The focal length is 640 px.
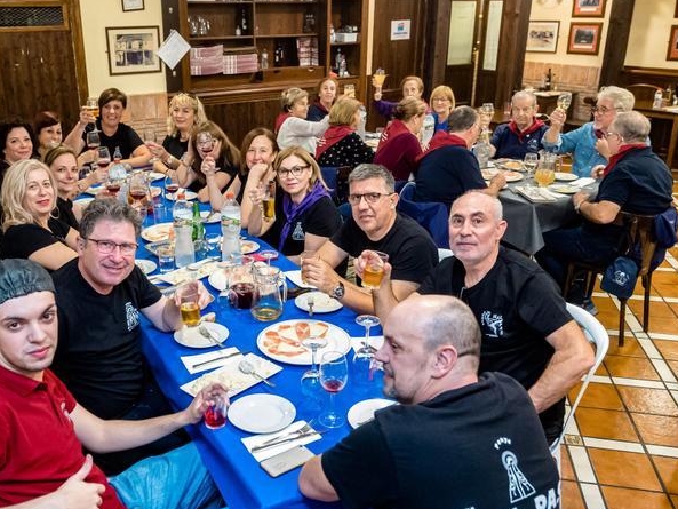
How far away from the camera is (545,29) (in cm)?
1026

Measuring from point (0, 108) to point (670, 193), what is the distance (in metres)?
5.90

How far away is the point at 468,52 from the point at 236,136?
497 centimetres

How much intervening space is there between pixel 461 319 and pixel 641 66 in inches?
360

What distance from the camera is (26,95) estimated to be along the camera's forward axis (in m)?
6.34

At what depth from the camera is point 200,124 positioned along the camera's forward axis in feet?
15.9

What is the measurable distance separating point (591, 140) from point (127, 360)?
442cm

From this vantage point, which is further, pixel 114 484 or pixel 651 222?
pixel 651 222

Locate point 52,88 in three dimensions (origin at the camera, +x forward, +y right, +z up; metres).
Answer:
(6.46, -2.99, 1.73)

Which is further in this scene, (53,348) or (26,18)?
(26,18)

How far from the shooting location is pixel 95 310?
228cm

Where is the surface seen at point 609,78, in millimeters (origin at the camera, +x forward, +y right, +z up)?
(9559, 3823, 2501)

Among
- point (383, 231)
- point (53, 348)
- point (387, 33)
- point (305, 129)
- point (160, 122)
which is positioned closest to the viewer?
point (53, 348)

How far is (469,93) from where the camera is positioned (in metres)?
11.1

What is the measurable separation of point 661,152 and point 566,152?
403cm

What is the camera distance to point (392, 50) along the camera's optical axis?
9.35m

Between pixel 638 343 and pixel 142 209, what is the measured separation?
328 centimetres

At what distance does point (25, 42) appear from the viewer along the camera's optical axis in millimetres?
6177

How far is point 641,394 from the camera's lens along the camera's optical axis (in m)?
3.79

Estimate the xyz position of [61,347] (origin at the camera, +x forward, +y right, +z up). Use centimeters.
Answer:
(222, -100, -33)

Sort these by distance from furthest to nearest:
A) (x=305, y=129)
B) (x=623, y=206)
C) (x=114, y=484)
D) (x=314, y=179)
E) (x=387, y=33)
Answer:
(x=387, y=33), (x=305, y=129), (x=623, y=206), (x=314, y=179), (x=114, y=484)

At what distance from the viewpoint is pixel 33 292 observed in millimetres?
1634

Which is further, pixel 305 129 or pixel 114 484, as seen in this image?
pixel 305 129
